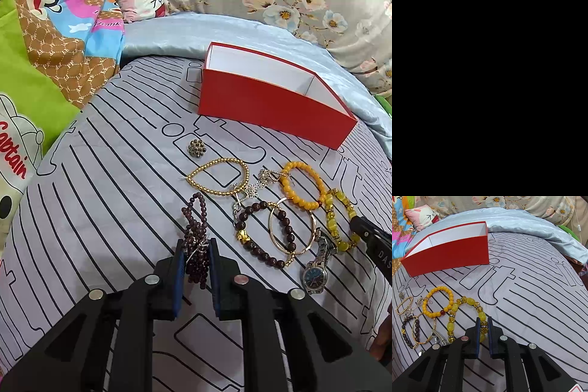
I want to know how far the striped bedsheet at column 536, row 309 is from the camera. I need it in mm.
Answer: Roughly 132 millimetres.
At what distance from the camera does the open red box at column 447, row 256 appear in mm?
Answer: It's about 168 millimetres away.
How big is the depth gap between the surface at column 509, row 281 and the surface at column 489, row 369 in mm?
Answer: About 77 millimetres further away.
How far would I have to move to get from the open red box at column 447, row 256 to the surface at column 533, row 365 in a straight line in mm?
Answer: That's roughly 211 millimetres.
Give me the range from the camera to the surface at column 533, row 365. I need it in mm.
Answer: That's 44 millimetres.
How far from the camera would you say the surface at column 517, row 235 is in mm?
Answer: About 308 millimetres from the camera.
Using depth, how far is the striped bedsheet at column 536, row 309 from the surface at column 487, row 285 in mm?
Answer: They're about 92 millimetres apart.
